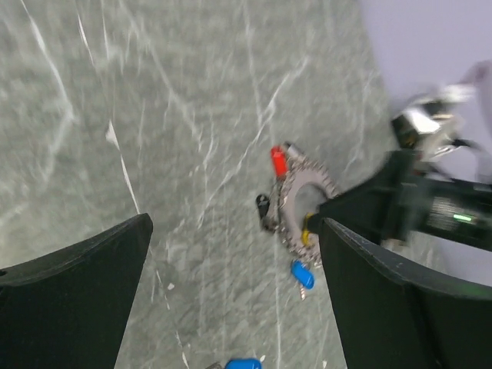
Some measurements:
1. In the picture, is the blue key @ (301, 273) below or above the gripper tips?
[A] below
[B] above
A
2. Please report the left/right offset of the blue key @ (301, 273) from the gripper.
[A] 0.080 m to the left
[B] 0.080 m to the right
B
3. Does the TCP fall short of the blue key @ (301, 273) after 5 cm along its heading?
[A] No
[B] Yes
B
